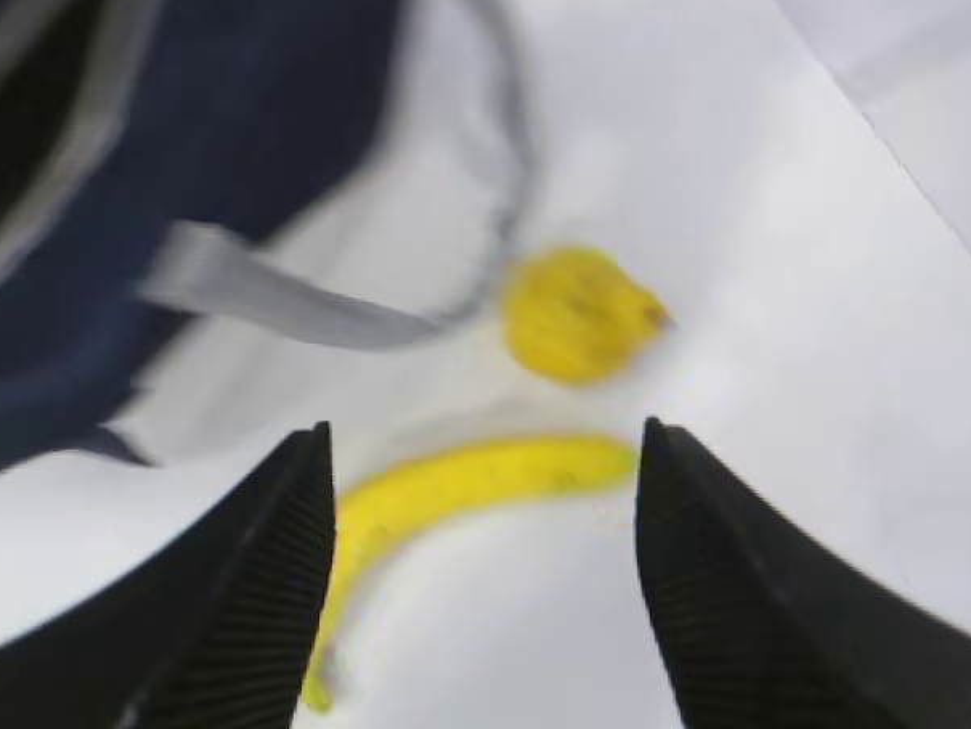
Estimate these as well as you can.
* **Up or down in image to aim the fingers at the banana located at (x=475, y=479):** down
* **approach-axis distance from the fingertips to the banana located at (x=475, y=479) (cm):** 21.5
